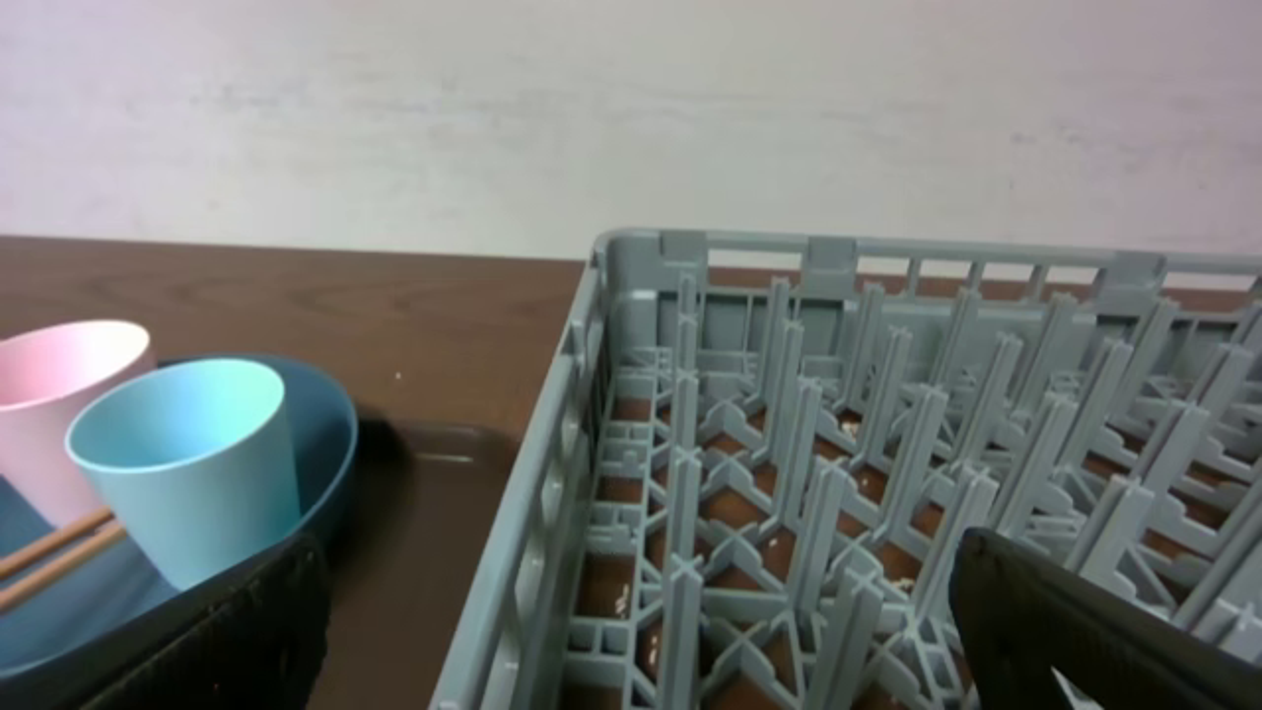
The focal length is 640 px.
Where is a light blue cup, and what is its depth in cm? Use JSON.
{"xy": [178, 444], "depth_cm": 28.0}
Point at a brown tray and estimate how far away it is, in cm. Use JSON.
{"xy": [430, 466], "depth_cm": 36.2}
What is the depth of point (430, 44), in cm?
53.1
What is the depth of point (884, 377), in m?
0.344
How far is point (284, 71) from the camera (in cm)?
55.3
